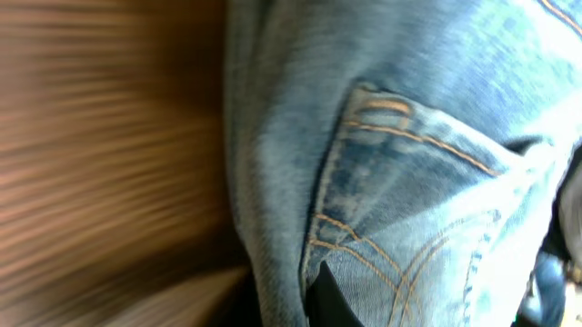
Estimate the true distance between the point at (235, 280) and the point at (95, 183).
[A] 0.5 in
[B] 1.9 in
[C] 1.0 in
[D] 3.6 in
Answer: B
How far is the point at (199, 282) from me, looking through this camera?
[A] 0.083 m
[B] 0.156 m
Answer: A
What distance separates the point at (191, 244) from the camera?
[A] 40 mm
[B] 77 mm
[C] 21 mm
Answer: B
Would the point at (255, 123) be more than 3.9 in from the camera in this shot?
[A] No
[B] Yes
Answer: A
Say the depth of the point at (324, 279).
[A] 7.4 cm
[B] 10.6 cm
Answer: A
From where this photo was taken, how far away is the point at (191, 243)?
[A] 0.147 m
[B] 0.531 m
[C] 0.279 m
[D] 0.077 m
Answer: D
